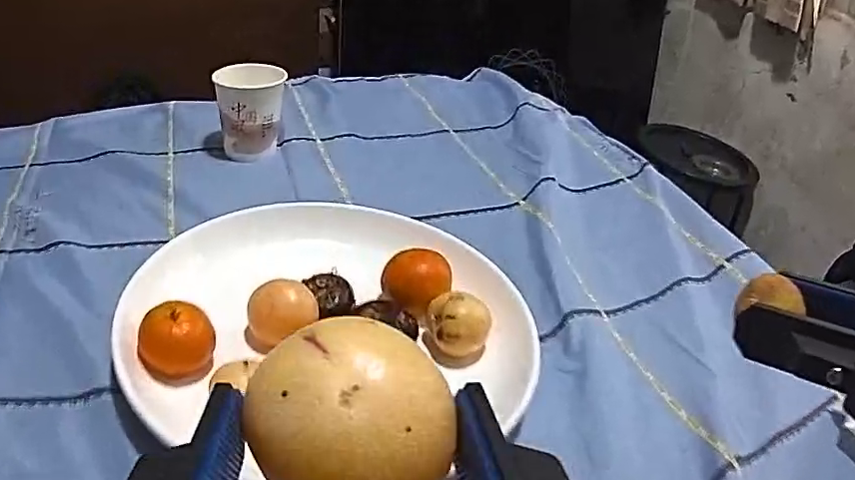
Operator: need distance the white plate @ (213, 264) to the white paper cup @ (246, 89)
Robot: Approximately 0.20 m.
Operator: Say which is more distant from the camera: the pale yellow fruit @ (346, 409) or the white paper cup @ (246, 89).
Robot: The white paper cup, it's more distant.
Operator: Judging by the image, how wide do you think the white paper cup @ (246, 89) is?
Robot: 0.06 m
